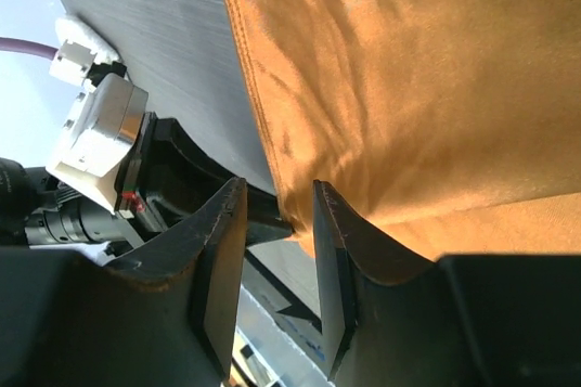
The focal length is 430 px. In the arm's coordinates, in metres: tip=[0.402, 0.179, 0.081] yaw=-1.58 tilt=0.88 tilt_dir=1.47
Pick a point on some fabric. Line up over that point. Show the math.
Fabric: pixel (443, 82)
Spot straight below the gripper: (396, 109)
Error right in the image ~ 0.017 m
Error up in the image ~ 0.024 m
Image right, in the arm's axes = (cos(yaw), sin(yaw)) = (cos(-1.58), sin(-1.58)) = (-0.009, -1.000)
Image up, in the arm's axes = (-sin(yaw), cos(yaw)) = (1.000, -0.009)
Move = error right * image right + error up * image up = 0.017 * (-0.009, -1.000) + 0.024 * (1.000, -0.009) = (0.024, -0.017) m
Goal = tip + move = (0.402, 0.179) + (0.024, -0.017) = (0.426, 0.162) m
Length of the move = sqrt(0.024**2 + (-0.017)**2) = 0.029 m
Already lined up (within 0.02 m)? 0.029 >= 0.02, so no
